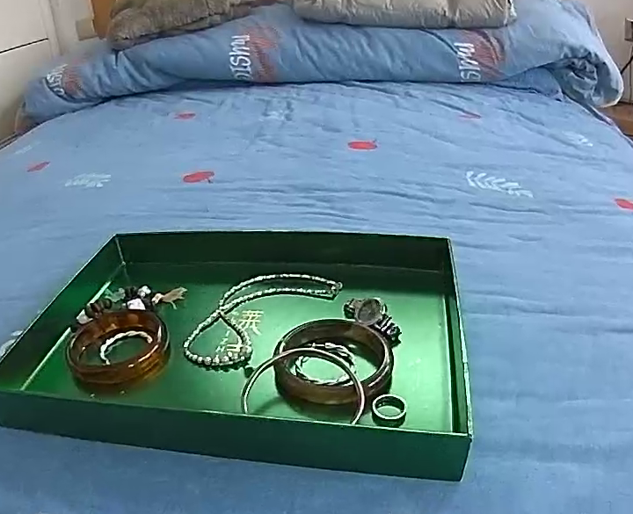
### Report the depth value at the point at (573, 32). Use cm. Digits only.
120.6

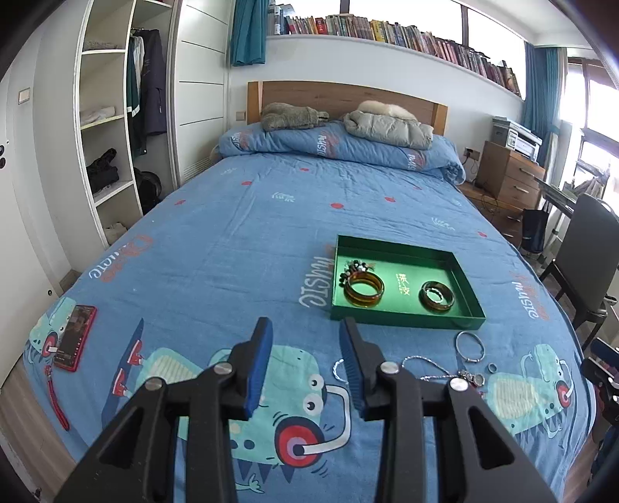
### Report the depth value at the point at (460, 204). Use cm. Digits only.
96.2

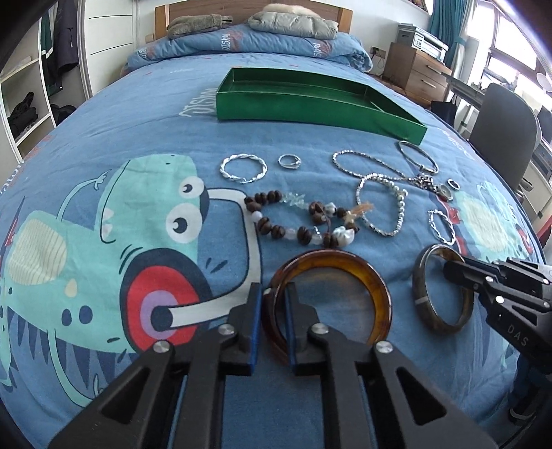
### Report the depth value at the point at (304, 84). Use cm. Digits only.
35.6

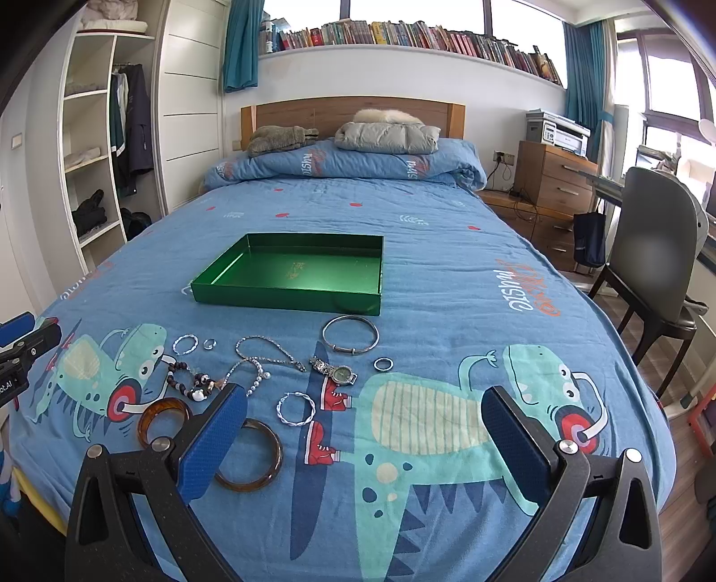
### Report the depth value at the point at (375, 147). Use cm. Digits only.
123.6

